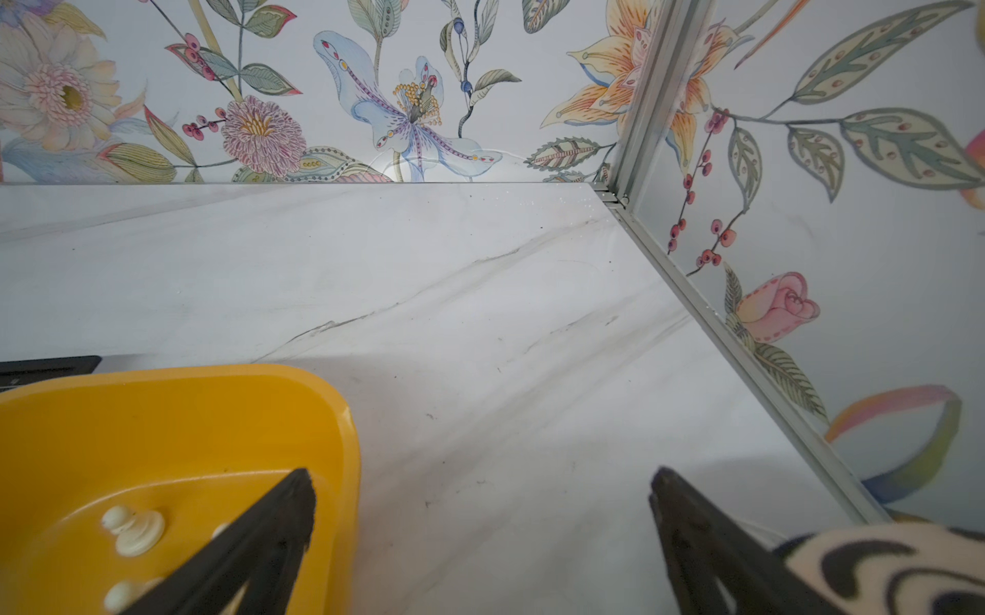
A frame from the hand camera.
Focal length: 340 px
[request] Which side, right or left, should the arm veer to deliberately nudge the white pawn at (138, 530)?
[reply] left
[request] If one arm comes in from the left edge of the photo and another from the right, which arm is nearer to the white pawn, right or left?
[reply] left
